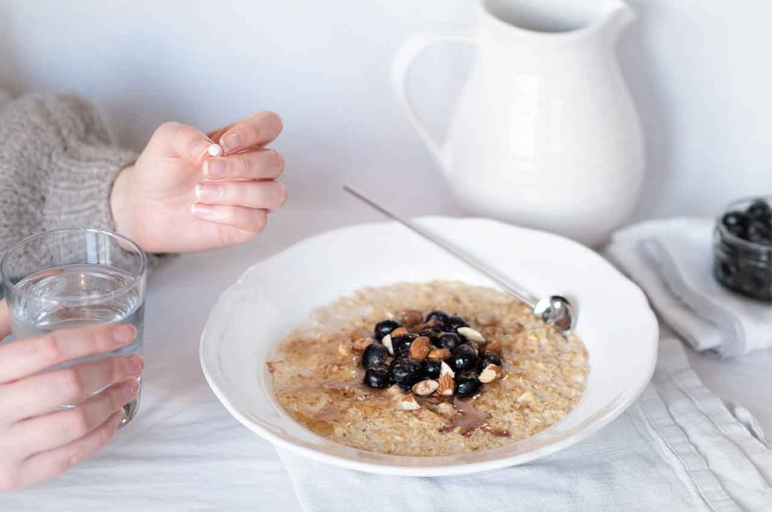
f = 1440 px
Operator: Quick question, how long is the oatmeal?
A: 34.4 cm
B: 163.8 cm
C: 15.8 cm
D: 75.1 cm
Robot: C
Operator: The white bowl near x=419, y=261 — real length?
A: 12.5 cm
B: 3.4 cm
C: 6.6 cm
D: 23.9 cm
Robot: D
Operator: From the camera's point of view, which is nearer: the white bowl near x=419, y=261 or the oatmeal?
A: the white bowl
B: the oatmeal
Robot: B
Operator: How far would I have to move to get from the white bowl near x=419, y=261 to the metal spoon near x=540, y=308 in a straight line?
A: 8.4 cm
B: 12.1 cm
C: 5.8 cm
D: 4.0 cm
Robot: A
